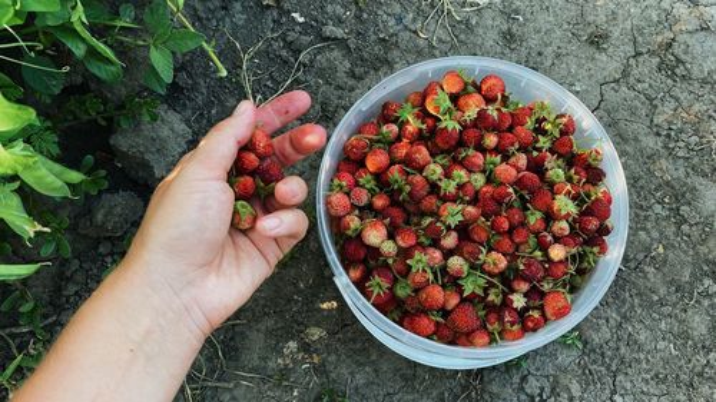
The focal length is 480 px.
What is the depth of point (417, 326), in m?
0.286
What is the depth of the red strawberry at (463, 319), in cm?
28.3
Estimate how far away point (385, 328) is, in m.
0.310
